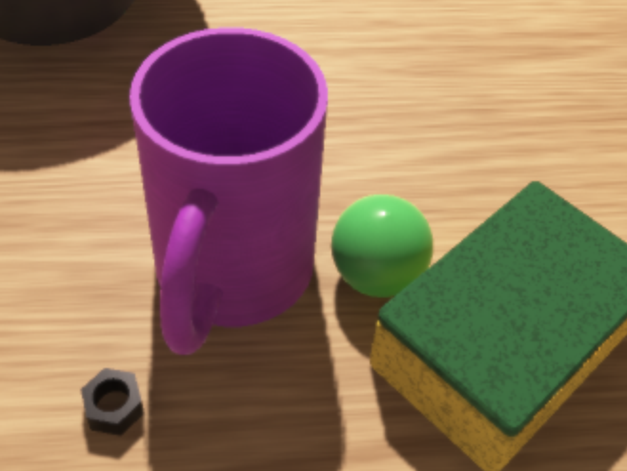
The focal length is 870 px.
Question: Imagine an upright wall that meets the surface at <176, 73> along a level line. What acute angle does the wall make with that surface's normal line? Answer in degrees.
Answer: 90

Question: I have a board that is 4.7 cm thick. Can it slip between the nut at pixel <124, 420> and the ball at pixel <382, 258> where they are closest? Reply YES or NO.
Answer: YES

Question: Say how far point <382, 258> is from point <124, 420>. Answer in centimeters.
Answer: 10.7

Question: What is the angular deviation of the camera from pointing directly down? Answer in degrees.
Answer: 37

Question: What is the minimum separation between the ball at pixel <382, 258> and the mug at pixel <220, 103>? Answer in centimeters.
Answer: 0.6

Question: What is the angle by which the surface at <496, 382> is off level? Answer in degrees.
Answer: 0

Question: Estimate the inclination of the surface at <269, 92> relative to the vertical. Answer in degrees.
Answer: 0

